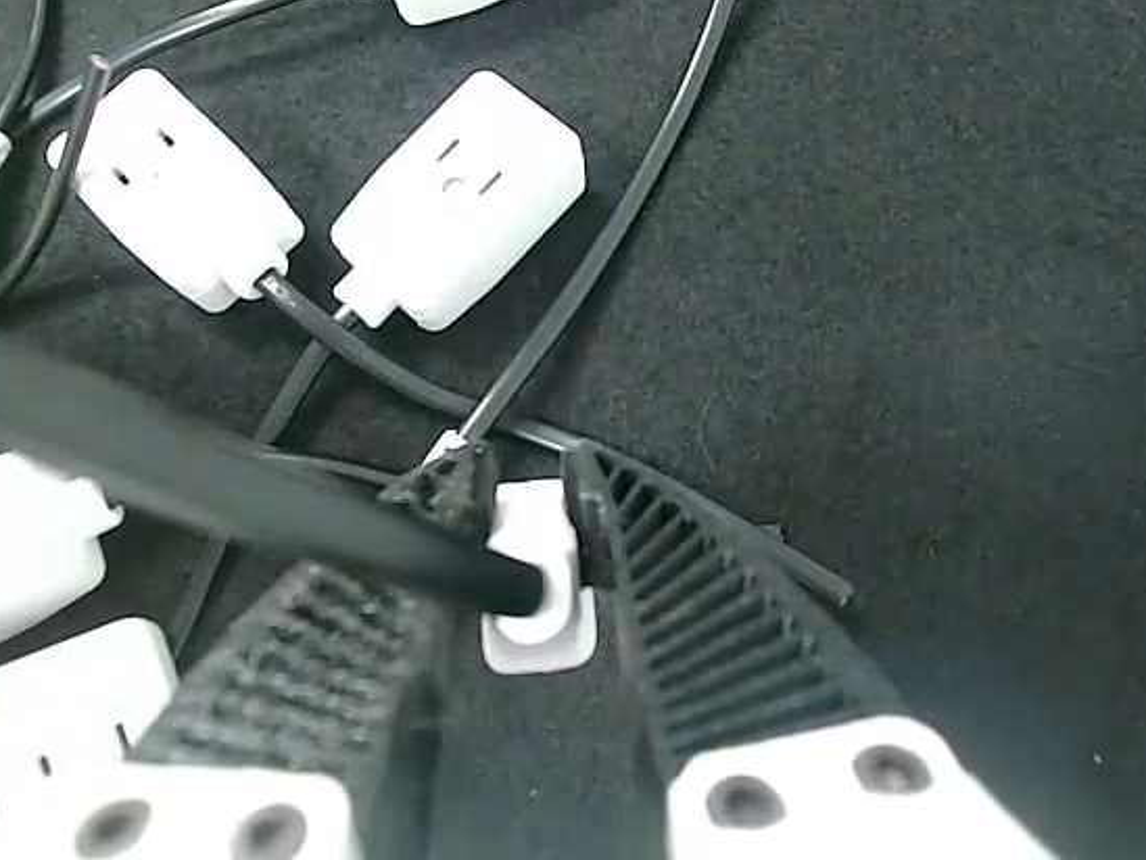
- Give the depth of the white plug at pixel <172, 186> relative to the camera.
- 7.7 in or so.
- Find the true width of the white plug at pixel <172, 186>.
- 1.2 in or so.
